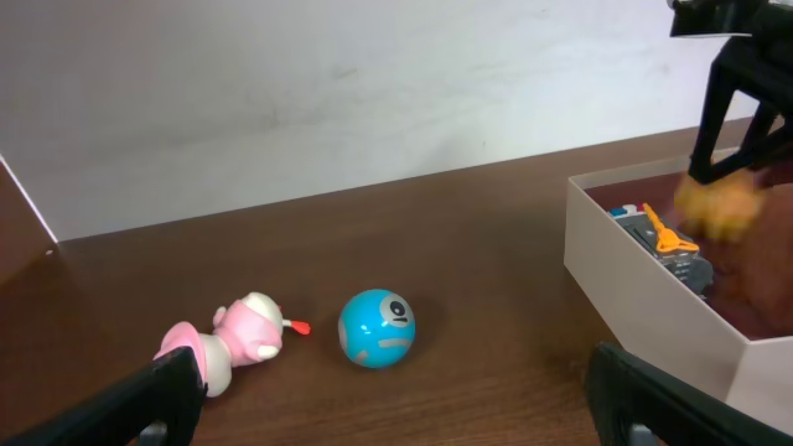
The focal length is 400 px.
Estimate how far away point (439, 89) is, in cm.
57.1
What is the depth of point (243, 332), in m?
0.324
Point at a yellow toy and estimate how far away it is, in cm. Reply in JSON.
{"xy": [718, 203], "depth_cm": 30.1}
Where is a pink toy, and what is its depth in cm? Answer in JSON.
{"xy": [229, 347], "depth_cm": 31.9}
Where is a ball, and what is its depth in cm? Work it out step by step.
Position in the image: (377, 328)
Edges: (377, 289), (377, 368)
Size in the image = 368 - 289 = 79 px
Real size: about 5.7 cm
Distance from the camera = focal length * real size / size in the image = 400 * 5.7 / 79 = 28.9 cm
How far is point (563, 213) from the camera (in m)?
0.467
